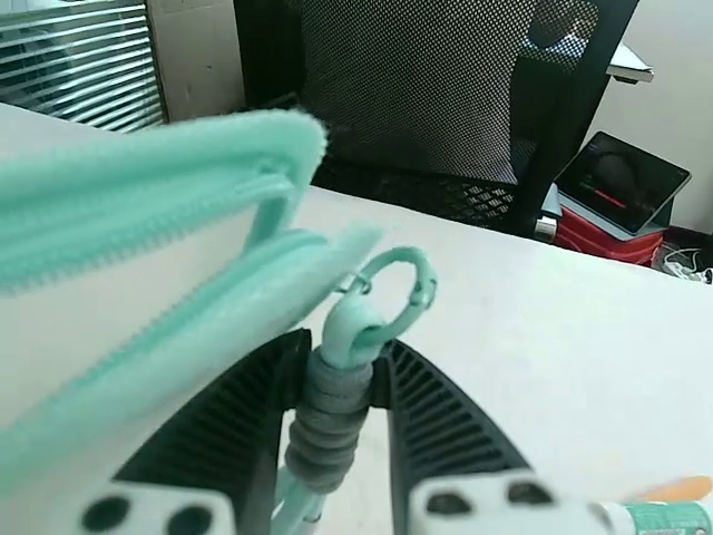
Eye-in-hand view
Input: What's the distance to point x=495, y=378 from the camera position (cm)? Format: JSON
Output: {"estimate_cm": 32.4}
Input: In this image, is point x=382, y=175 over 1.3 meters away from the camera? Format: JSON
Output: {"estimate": false}
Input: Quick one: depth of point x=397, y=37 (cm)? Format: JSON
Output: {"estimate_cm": 61.2}
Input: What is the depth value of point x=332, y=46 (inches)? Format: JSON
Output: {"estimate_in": 25.7}
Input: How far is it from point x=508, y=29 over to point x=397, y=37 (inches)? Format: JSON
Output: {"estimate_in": 5.1}
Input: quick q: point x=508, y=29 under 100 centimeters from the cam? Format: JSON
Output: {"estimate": true}
